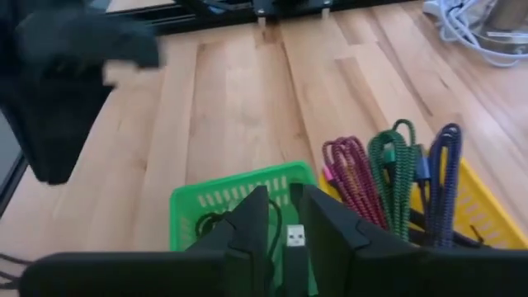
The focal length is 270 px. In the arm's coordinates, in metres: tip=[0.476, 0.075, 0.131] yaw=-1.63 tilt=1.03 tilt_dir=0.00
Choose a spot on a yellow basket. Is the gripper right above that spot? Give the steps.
Yellow basket: at (470, 205)
Spot straight below the gripper: (291, 252)
Error right in the picture ≈ 0.133 m
Error up in the picture ≈ 0.036 m
Picture right, in the arm's axes = (cos(yaw), sin(yaw)) = (cos(-1.63), sin(-1.63)) = (-0.059, -0.998)
Picture up, in the arm's axes = (-sin(yaw), cos(yaw)) = (0.998, -0.059)
Move = error right × picture right + error up × picture up = 0.133 × (-0.059, -0.998) + 0.036 × (0.998, -0.059) = (0.028, -0.135) m
New position = tip + move = (0.476, 0.075) + (0.028, -0.135) = (0.504, -0.060) m
Distance to move = √(0.028² + (-0.135)²) = 0.138 m
Lined up (within 0.02 m)? 0.138 ≥ 0.02, so no
